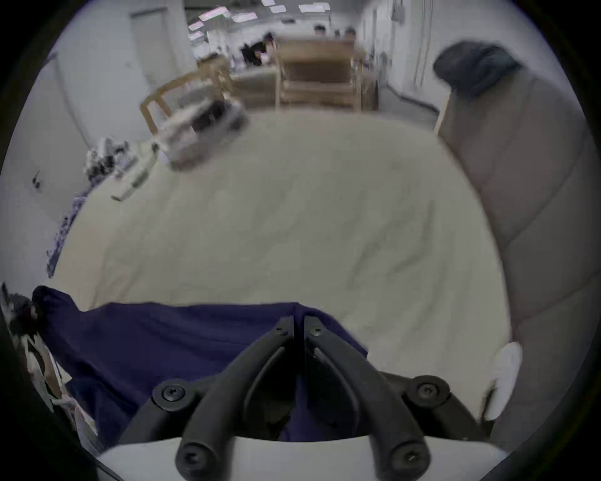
Query: Please give distance of point (362,245) from point (277,218).
(1) 13.8 cm (2) 28.6 cm
Result: 1
Query: From this vantage point, how far off is point (277,218)?
(1) 28.3 cm (2) 19.0 cm
Result: 1
Query: Point (310,120) or point (402,360): which one is farther away from the camera?
(1) point (310,120) (2) point (402,360)
Result: 1
Query: If you stretched a string from point (402,360) straight to point (310,120), how long would it be?
(1) 86.7 cm (2) 61.9 cm (3) 44.2 cm
Result: 2
Query: How much distance separates the camera from point (362,245)?
(1) 25.2 cm (2) 52.9 cm
Result: 1
Query: How far off is point (382,99) from whoever took this picture?
(1) 58.8 cm (2) 133.7 cm (3) 88.7 cm (4) 201.6 cm
Result: 4
Query: Is the distance from the camera to point (448,187) smaller than the distance from the camera to point (165,332)?
(1) No (2) Yes
Result: 1
Query: So how far is point (382,99) from point (448,187)?
(1) 1322.9 cm (2) 614.0 cm (3) 285.0 cm (4) 2850.2 cm
Result: 3
